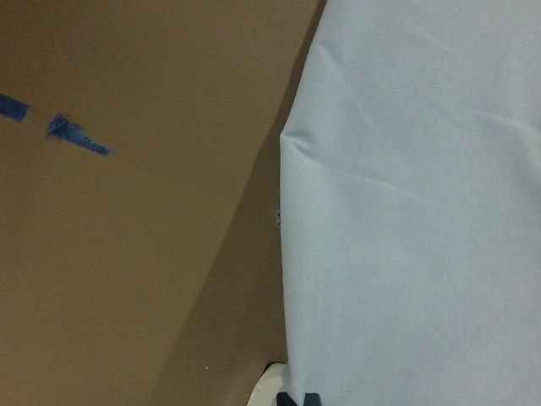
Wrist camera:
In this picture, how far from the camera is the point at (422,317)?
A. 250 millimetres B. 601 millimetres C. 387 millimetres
A.
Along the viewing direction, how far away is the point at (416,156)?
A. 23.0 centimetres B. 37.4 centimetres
A.
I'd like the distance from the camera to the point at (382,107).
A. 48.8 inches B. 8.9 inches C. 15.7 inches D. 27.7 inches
B.
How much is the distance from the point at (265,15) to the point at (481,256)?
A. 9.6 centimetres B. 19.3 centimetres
B.
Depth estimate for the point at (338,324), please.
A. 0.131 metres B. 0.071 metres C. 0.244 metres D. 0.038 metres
C.
